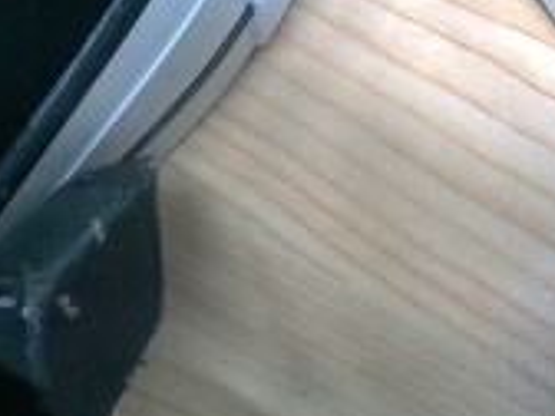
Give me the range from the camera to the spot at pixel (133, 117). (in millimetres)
97mm.

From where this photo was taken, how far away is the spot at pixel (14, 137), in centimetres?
8cm.

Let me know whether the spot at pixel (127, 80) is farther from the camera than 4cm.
Yes.

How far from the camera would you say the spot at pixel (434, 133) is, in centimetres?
12cm.

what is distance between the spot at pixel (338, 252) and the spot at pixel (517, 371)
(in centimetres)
3cm.

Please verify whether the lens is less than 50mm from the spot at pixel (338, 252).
No.

